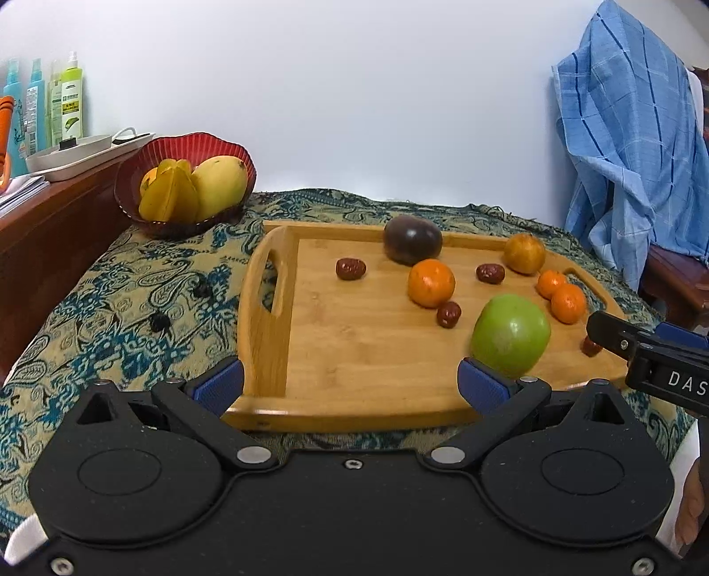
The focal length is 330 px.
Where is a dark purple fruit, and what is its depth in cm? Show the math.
Pixel: (411, 239)
Edge pixels: (383, 234), (441, 247)
Apparent size = √((441 − 383)² + (247 − 234)²) = 59 px
Real size ≈ 6.4 cm
Depth = focal length × real size / apparent size = 330 × 6.4 / 59 = 35.8 cm
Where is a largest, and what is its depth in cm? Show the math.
Pixel: (430, 282)
Edge pixels: (429, 309), (434, 258)
Apparent size = √((434 − 429)² + (309 − 258)²) = 51 px
Real size ≈ 4.4 cm
Depth = focal length × real size / apparent size = 330 × 4.4 / 51 = 28.5 cm
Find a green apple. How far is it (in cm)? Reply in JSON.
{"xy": [510, 334], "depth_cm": 19.7}
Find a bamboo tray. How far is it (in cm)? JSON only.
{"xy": [346, 355], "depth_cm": 23.2}
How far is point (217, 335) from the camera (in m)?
0.238
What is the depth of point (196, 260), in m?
0.330
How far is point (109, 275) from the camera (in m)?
0.307
